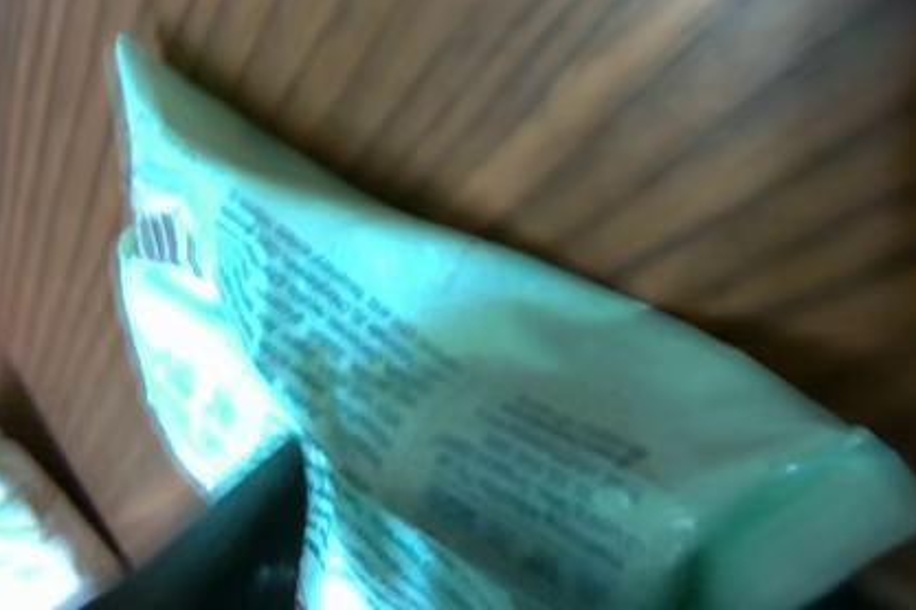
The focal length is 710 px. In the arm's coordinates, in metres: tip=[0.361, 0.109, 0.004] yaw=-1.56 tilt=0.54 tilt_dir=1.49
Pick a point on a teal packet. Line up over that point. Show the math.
Teal packet: at (567, 459)
Where the gripper would land: (479, 473)
Error right in the picture ≈ 0.014 m
Error up in the picture ≈ 0.013 m
Picture right, in the arm's axes = (cos(yaw), sin(yaw)) = (cos(-1.56), sin(-1.56)) = (0.011, -1.000)
Picture up, in the arm's axes = (-sin(yaw), cos(yaw)) = (1.000, 0.011)
Move = error right × picture right + error up × picture up = 0.014 × (0.011, -1.000) + 0.013 × (1.000, 0.011) = (0.013, -0.014) m
New position = tip + move = (0.361, 0.109) + (0.013, -0.014) = (0.374, 0.095) m
Length of the move = √(0.013² + (-0.014)²) = 0.019 m
Lined up before the move (within 0.02 m)? 0.019 < 0.02, so yes
